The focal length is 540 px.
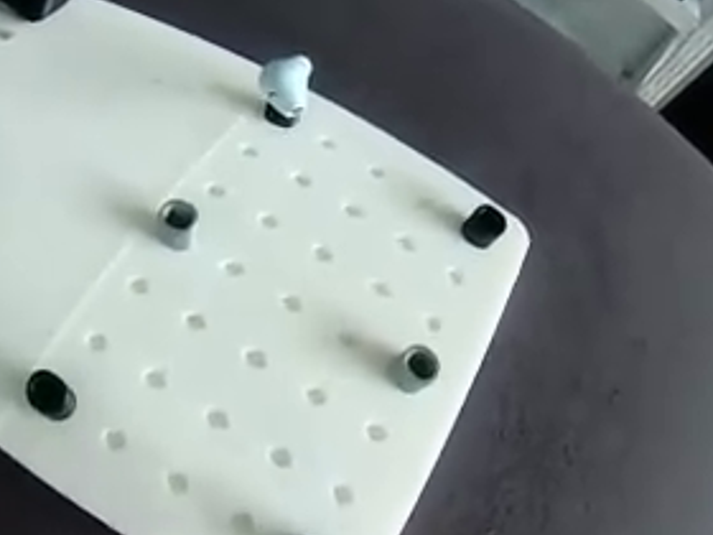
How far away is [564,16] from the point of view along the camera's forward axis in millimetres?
1518

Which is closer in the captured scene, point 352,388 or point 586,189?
point 352,388

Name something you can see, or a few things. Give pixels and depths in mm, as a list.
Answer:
- white perforated board (232, 317): 152 mm

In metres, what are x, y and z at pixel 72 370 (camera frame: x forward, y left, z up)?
(0.131, 0.078, -0.025)

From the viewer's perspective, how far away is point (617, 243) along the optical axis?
0.227m

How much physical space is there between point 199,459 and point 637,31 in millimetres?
1836

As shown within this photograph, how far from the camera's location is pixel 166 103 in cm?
17.9

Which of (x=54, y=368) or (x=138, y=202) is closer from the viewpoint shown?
(x=54, y=368)

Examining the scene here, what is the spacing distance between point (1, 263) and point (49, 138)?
4.9 centimetres

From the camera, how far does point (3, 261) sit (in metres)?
0.138

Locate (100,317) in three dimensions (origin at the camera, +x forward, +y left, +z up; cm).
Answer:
(14.0, 7.2, -1.2)

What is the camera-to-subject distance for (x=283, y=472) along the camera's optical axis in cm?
13.6

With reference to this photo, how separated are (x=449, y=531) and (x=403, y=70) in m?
0.189

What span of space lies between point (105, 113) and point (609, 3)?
176.9 centimetres

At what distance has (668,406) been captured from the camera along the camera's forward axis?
0.198 m

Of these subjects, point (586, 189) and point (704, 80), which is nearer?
point (586, 189)

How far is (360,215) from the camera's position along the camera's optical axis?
0.180 meters

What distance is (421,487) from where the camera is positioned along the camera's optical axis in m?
0.151
